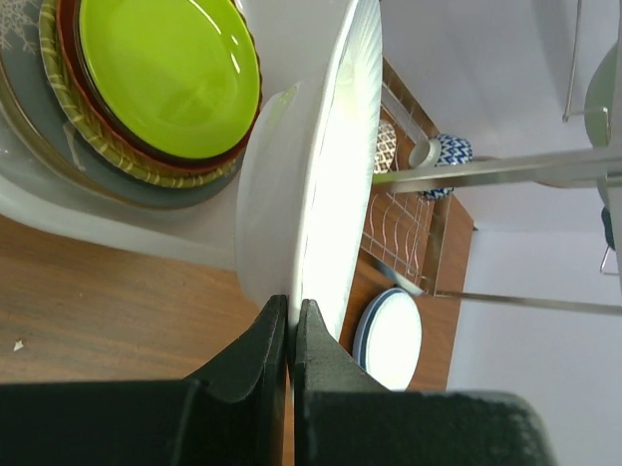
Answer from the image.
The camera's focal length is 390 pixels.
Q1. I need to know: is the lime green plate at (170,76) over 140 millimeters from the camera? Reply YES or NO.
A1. YES

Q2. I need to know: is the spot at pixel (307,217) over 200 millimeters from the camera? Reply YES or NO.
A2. NO

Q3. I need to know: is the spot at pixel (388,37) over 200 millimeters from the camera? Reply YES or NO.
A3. YES

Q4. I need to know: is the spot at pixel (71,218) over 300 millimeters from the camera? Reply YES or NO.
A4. NO

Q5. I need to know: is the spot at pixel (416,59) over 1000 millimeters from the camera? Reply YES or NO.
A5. NO

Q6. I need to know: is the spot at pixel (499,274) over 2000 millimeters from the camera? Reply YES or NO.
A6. NO

